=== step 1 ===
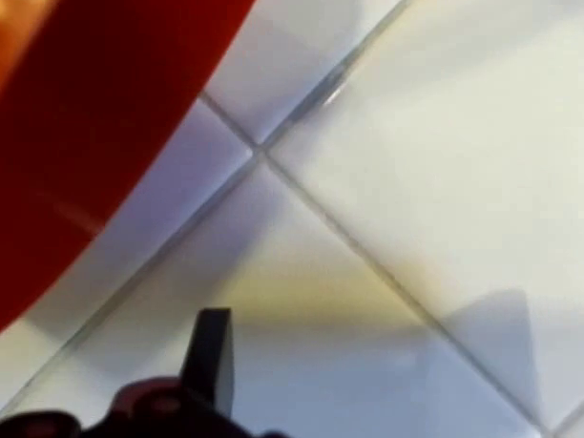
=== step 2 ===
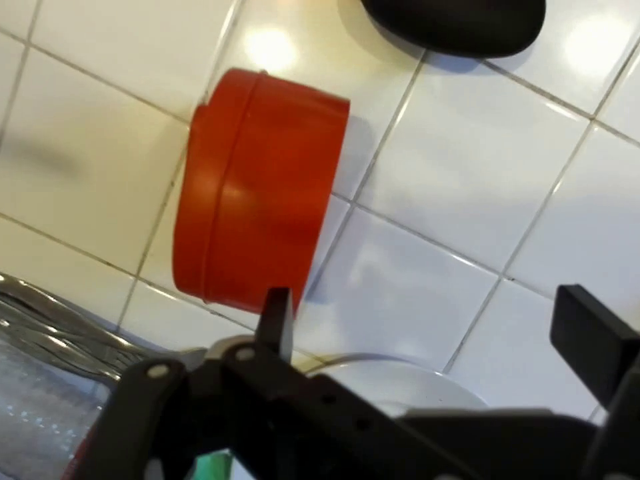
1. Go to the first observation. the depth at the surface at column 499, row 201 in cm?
about 18.4 cm
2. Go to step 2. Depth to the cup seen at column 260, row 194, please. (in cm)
about 21.5 cm
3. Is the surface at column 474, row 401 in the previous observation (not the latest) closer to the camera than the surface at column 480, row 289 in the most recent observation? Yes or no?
yes
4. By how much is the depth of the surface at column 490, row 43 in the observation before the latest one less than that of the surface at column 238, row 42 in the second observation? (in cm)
11.9 cm
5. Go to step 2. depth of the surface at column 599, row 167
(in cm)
about 30.4 cm
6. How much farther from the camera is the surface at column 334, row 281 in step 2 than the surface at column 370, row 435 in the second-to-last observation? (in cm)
14.5 cm
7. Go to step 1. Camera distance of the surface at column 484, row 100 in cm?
about 18.2 cm
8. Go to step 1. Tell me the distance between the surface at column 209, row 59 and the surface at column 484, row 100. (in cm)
about 7.1 cm
